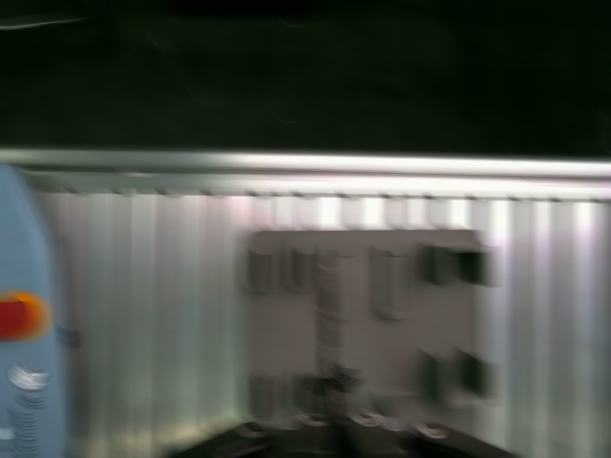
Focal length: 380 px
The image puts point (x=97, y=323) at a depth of 32.5 cm.
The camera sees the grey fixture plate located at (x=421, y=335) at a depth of 33.1 cm.
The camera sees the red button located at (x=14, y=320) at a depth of 27.2 cm.
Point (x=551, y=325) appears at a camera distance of 34.2 cm.
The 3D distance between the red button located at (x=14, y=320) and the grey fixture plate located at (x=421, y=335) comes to 32.1 cm.
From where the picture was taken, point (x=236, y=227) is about 33.1 cm away.
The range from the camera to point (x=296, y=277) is 30.4 cm.
